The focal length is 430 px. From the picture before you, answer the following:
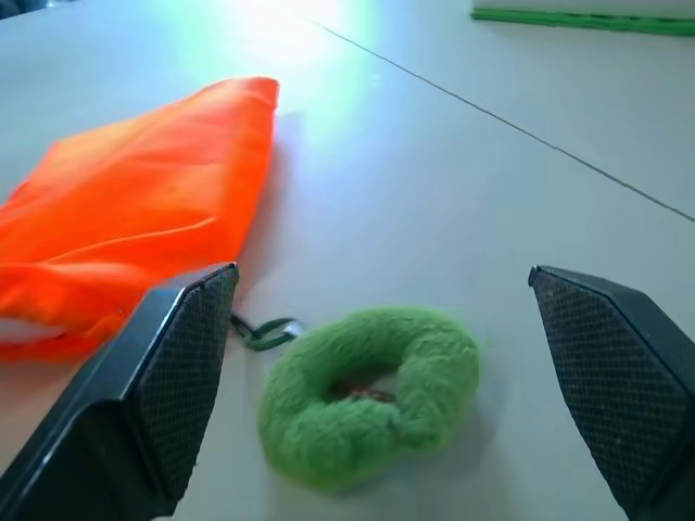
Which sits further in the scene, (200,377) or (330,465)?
(330,465)

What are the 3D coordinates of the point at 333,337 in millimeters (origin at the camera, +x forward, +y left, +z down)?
(145, 3, 26)

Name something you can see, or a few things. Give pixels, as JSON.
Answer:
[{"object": "fuzzy green ring", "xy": [369, 392]}]

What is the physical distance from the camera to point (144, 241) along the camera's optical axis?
0.575 ft

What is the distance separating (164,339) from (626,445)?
0.074 meters

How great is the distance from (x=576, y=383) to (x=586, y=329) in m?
0.011

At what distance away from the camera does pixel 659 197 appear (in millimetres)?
200

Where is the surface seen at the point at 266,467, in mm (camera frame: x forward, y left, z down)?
(136, 24, 66)

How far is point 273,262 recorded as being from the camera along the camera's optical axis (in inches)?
8.00

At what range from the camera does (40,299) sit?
153 mm

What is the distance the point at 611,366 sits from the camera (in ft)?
0.232

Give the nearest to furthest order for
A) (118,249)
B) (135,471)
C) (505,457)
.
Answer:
(135,471), (505,457), (118,249)

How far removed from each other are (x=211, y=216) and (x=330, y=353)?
0.287ft

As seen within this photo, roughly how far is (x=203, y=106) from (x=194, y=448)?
0.225 metres

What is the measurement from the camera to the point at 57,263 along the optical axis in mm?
167

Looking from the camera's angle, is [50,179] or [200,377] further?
[50,179]

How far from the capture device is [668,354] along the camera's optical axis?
6.1cm

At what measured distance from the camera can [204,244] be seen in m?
0.183
